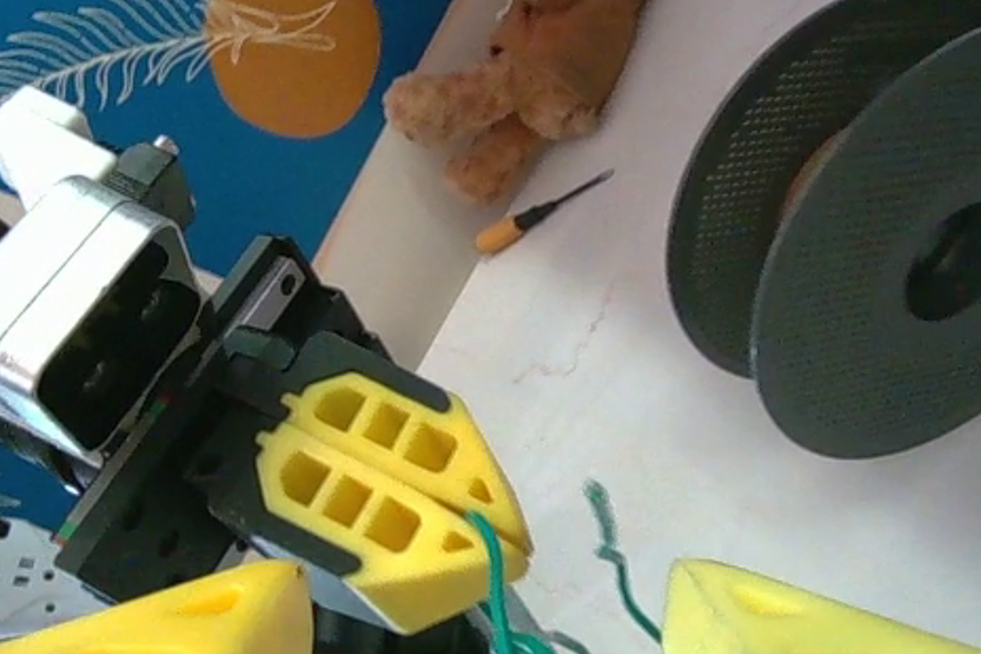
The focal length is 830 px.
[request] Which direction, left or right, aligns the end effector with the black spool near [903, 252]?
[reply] Right
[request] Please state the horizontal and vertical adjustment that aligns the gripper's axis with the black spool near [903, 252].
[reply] Right 16.1cm and down 5.3cm
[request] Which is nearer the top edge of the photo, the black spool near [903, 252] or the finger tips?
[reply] The black spool near [903, 252]
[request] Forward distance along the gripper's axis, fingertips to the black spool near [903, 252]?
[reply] 22.6cm
